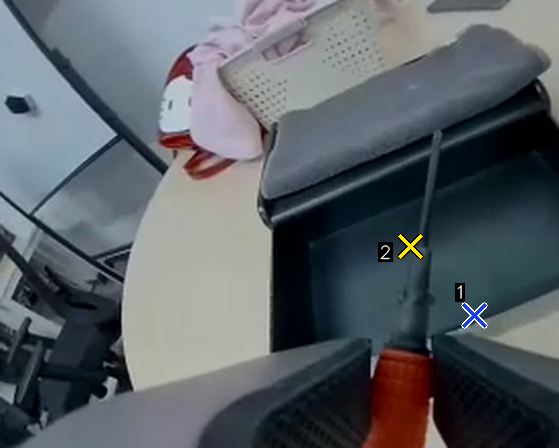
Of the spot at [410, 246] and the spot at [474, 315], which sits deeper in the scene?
I'd go with the spot at [410, 246].

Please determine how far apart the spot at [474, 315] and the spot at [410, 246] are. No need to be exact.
Around 8 cm.

